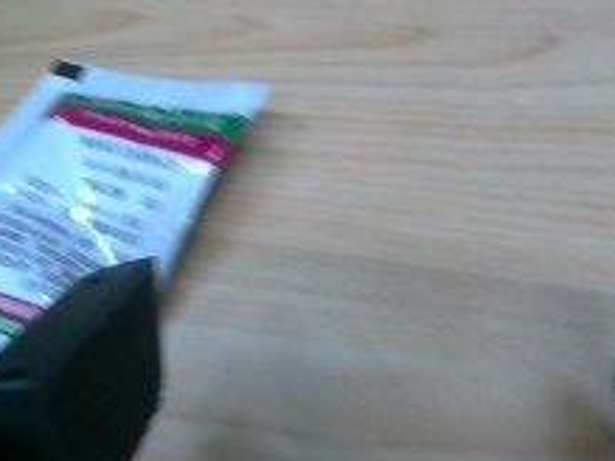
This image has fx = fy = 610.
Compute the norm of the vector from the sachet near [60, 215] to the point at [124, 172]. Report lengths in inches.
0.6 inches
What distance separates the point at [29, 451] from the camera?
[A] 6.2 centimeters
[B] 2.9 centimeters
[A] 6.2 centimeters
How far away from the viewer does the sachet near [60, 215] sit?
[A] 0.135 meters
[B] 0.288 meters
[A] 0.135 meters
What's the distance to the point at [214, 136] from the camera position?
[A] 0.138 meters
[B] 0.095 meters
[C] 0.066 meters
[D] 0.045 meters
[A] 0.138 meters
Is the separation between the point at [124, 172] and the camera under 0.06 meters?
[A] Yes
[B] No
[B] No
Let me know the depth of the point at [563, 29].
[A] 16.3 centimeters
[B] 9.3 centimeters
[A] 16.3 centimeters
